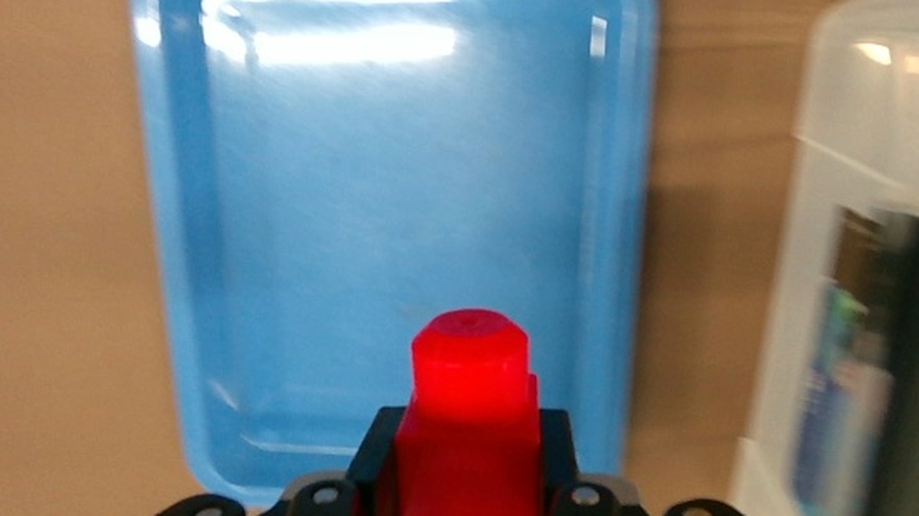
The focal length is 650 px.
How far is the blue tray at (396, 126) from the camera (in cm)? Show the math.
True size ~ 26.5 cm
Edge pixels: (156, 218), (640, 218)
Size in pixels = 640 - 156 = 484 px
Distance from the camera = focal length * true size / size in pixels = 650 * 26.5 / 484 = 35.6 cm
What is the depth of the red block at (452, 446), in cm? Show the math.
True size ~ 3.1 cm
Edge pixels: (396, 448), (538, 445)
Size in pixels = sqrt((538 - 396)**2 + (448 - 445)**2) = 142 px
Distance from the camera = focal length * true size / size in pixels = 650 * 3.1 / 142 = 14.2 cm
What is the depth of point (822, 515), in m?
0.24
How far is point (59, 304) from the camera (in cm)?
39.9
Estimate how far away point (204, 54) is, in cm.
35.3
